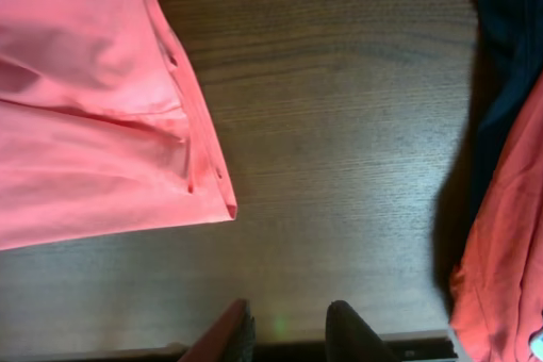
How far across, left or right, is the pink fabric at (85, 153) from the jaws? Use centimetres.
15 cm to the left
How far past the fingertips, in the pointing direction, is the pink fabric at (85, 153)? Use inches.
Approx. 7 in
